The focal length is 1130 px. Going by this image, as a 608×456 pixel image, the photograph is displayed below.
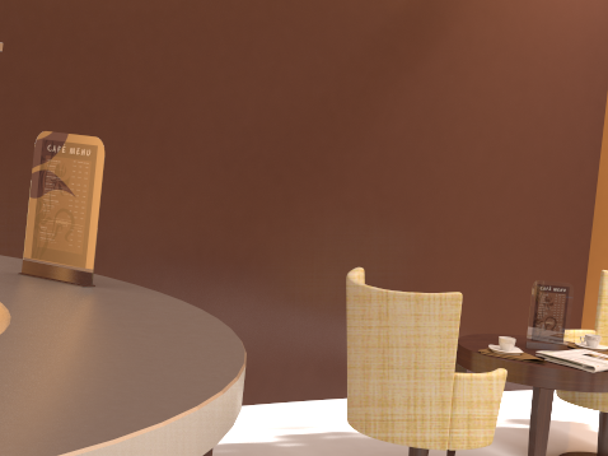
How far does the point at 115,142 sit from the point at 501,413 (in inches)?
123

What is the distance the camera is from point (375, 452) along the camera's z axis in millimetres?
5895

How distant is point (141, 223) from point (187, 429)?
12.5 feet

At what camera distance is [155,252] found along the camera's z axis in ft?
18.7

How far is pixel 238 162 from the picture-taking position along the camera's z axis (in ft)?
19.6

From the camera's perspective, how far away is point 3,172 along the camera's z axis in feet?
16.5

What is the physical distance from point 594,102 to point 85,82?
361 centimetres

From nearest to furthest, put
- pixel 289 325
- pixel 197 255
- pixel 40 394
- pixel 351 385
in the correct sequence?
1. pixel 40 394
2. pixel 351 385
3. pixel 197 255
4. pixel 289 325

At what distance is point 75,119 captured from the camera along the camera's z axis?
5277mm

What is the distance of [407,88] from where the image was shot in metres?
6.60

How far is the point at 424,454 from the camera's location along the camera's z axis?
16.4ft

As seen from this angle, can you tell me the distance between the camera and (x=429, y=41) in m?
6.65

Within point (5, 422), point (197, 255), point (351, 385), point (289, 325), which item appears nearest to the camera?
point (5, 422)

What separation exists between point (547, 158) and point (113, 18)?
3161 millimetres

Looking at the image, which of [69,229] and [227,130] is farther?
[227,130]

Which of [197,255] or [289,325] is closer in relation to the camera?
[197,255]

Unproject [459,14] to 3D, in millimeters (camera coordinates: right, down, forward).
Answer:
(943, -1290, 6747)

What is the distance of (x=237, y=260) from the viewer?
6.05 m

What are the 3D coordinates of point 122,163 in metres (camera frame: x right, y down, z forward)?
(-0.88, -0.31, 5.50)

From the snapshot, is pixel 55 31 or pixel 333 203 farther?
pixel 333 203

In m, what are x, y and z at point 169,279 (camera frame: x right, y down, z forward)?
(-0.68, 0.26, 5.79)

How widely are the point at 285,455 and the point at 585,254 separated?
284cm

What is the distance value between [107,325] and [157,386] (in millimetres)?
588
